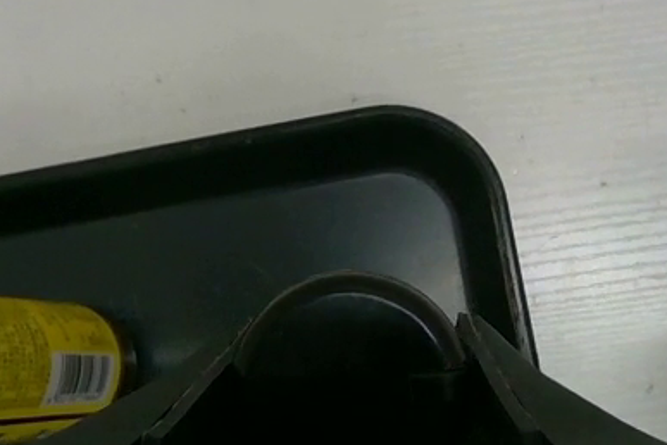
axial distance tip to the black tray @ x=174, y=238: 7.9 centimetres
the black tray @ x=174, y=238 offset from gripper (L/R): Left: 6.9 centimetres
